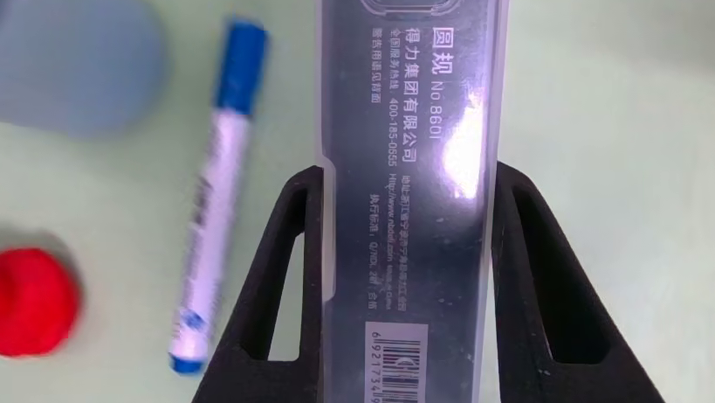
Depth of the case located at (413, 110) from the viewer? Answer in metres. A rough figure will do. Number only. 0.13
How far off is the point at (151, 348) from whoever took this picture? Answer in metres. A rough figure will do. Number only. 0.24
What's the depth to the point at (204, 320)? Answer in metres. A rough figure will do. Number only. 0.22
